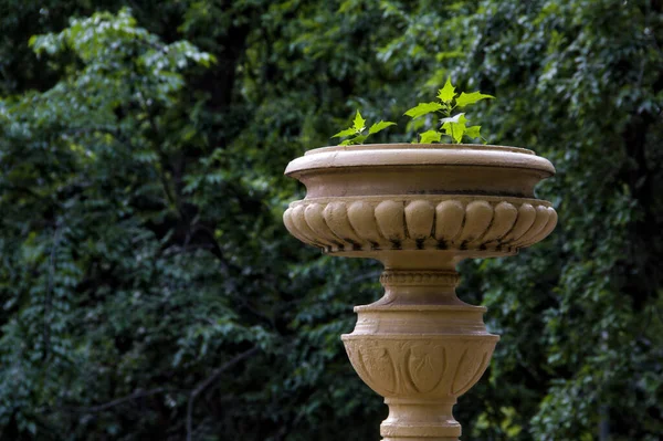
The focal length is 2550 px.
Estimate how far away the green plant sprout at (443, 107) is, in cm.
785.5
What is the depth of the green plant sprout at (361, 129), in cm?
789.1
